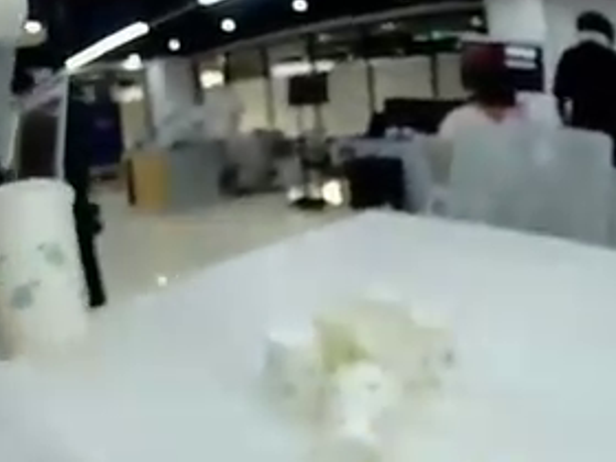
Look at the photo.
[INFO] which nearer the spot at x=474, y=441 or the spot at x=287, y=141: the spot at x=474, y=441
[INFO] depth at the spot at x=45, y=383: 48.0 centimetres
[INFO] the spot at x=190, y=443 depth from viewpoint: 39.0 centimetres
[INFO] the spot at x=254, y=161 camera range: 615.5 centimetres
